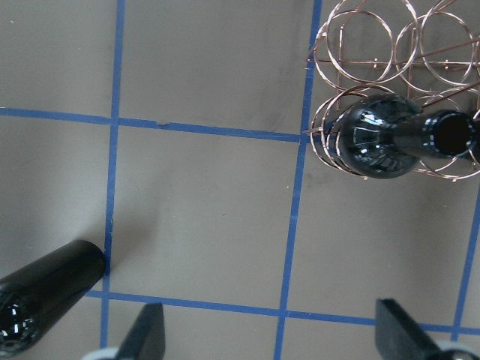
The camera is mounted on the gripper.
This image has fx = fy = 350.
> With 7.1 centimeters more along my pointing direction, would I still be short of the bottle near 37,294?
yep
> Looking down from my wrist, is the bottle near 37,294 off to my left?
yep
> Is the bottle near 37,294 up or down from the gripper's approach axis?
down
